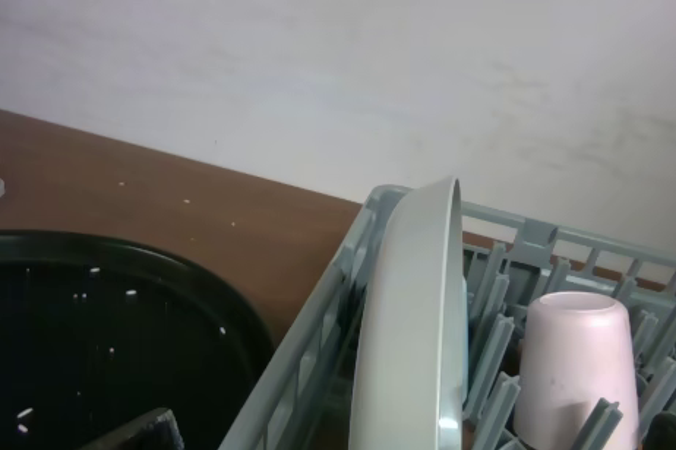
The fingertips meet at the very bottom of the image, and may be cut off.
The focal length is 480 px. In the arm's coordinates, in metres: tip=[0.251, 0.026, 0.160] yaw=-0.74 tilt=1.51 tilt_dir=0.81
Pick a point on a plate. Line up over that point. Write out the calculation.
Plate: at (417, 351)
Spot straight below the gripper: (400, 448)
Gap right in the image ≈ 0.001 m
Gap up in the image ≈ 0.016 m
Image right, in the arm's axes = (cos(yaw), sin(yaw)) = (cos(-0.74), sin(-0.74)) = (0.738, -0.674)
Image up, in the arm's axes = (-sin(yaw), cos(yaw)) = (0.674, 0.738)
Move = gap right × image right + gap up × image up = 0.001 × (0.738, -0.674) + 0.016 × (0.674, 0.738) = (0.012, 0.011) m
Target = tip + move = (0.251, 0.026) + (0.012, 0.011) = (0.263, 0.037) m
Distance to move = √(0.012² + 0.011²) = 0.016 m
Lined up to begin with (within 0.02 m)? 0.016 < 0.02, so yes
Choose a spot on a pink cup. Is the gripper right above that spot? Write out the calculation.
Pink cup: at (574, 371)
Spot straight below the gripper: (400, 448)
Gap right in the image ≈ 0.115 m
Gap up in the image ≈ 0.140 m
Image right, in the arm's axes = (cos(yaw), sin(yaw)) = (cos(-0.74), sin(-0.74)) = (0.738, -0.674)
Image up, in the arm's axes = (-sin(yaw), cos(yaw)) = (0.674, 0.738)
Move = gap right × image right + gap up × image up = 0.115 × (0.738, -0.674) + 0.140 × (0.674, 0.738) = (0.179, 0.026) m
Target = tip + move = (0.251, 0.026) + (0.179, 0.026) = (0.430, 0.052) m
Distance to move = √(0.179² + 0.026²) = 0.181 m
Lined up (within 0.02 m)? 0.181 ≥ 0.02, so no
